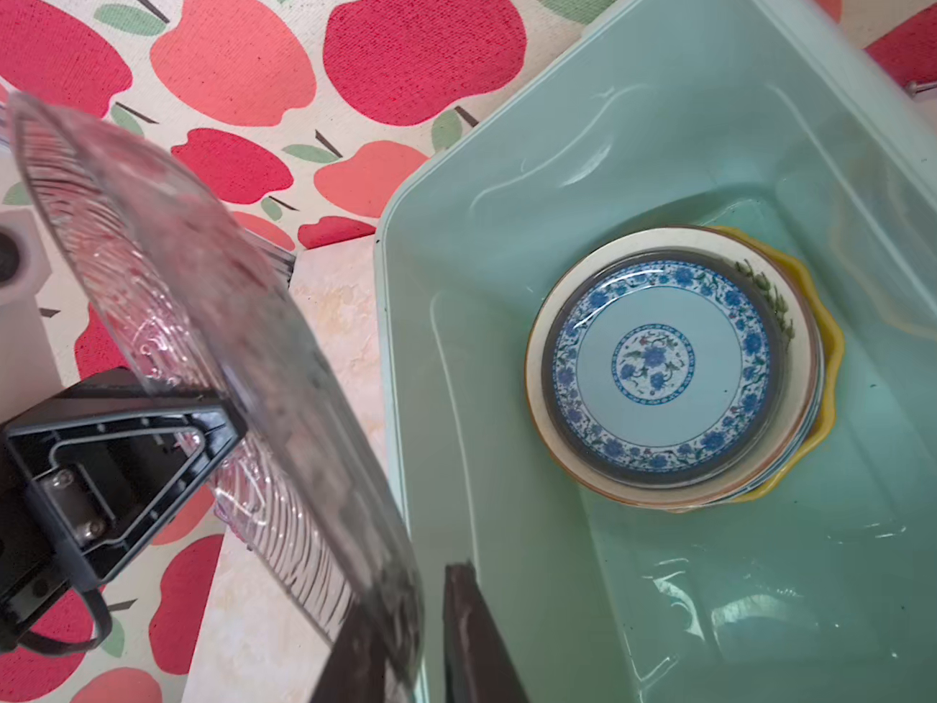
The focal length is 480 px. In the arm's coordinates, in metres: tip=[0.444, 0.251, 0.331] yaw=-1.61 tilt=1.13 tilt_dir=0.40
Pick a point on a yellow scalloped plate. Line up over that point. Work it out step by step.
Yellow scalloped plate: pixel (830, 332)
Spot straight below the gripper: (747, 592)
Gap right in the image ~ 0.087 m
Gap up in the image ~ 0.128 m
Image right, in the arm's axes = (cos(yaw), sin(yaw)) = (cos(-1.61), sin(-1.61)) = (-0.039, -0.999)
Image up, in the arm's axes = (-sin(yaw), cos(yaw)) = (0.999, -0.039)
Move = gap right * image right + gap up * image up = 0.087 * (-0.039, -0.999) + 0.128 * (0.999, -0.039) = (0.124, -0.092) m
Target = tip + move = (0.444, 0.251) + (0.124, -0.092) = (0.568, 0.159) m
Distance to move = sqrt(0.124**2 + (-0.092)**2) = 0.154 m
Lined up already (within 0.02 m)? 0.154 >= 0.02, so no
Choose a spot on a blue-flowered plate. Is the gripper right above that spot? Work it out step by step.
Blue-flowered plate: pixel (662, 344)
Spot straight below the gripper: (747, 592)
Gap right in the image ~ 0.000 m
Gap up in the image ~ 0.141 m
Image right, in the arm's axes = (cos(yaw), sin(yaw)) = (cos(-1.61), sin(-1.61)) = (-0.039, -0.999)
Image up, in the arm's axes = (-sin(yaw), cos(yaw)) = (0.999, -0.039)
Move = gap right * image right + gap up * image up = 0.000 * (-0.039, -0.999) + 0.141 * (0.999, -0.039) = (0.141, -0.005) m
Target = tip + move = (0.444, 0.251) + (0.141, -0.005) = (0.585, 0.246) m
Distance to move = sqrt(0.141**2 + (-0.005)**2) = 0.141 m
Lined up (within 0.02 m)? 0.141 >= 0.02, so no
